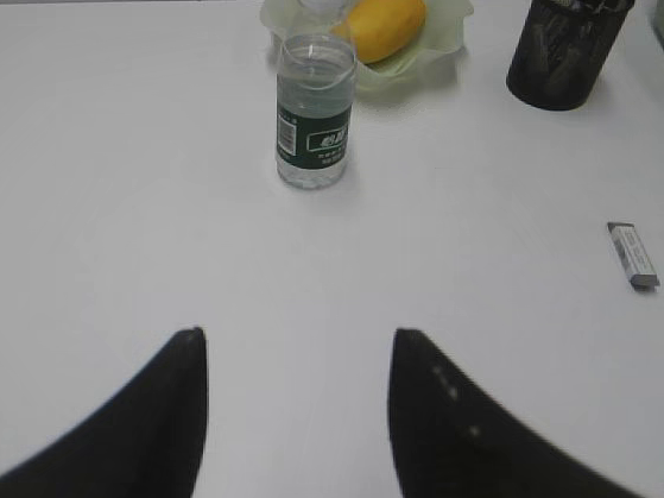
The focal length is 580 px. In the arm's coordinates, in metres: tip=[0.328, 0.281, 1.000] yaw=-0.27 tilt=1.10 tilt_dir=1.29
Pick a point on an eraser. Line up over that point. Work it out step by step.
Eraser: pixel (631, 254)
Going straight down, the gripper lands: below the image
Error right in the image ≈ 0.256 m
Error up in the image ≈ 0.214 m
Image right, in the arm's axes = (cos(yaw), sin(yaw)) = (cos(-0.27), sin(-0.27)) = (0.964, -0.267)
Image up, in the arm's axes = (-sin(yaw), cos(yaw)) = (0.267, 0.964)
Move = error right * image right + error up * image up = 0.256 * (0.964, -0.267) + 0.214 * (0.267, 0.964) = (0.304, 0.138) m
Goal = tip + move = (0.328, 0.281) + (0.304, 0.138) = (0.632, 0.419) m
Distance to move = sqrt(0.304^2 + 0.138^2) = 0.334 m
Already lined up (within 0.02 m)? 0.334 >= 0.02, so no
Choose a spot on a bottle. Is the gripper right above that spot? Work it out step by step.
Bottle: pixel (316, 106)
Going straight down, the gripper lands: below the image
Error right in the image ≈ 0.023 m
Error up in the image ≈ 0.285 m
Image right, in the arm's axes = (cos(yaw), sin(yaw)) = (cos(-0.27), sin(-0.27)) = (0.964, -0.267)
Image up, in the arm's axes = (-sin(yaw), cos(yaw)) = (0.267, 0.964)
Move = error right * image right + error up * image up = 0.023 * (0.964, -0.267) + 0.285 * (0.267, 0.964) = (0.098, 0.269) m
Goal = tip + move = (0.328, 0.281) + (0.098, 0.269) = (0.426, 0.550) m
Distance to move = sqrt(0.098^2 + 0.269^2) = 0.286 m
Lined up (within 0.02 m)? 0.286 >= 0.02, so no
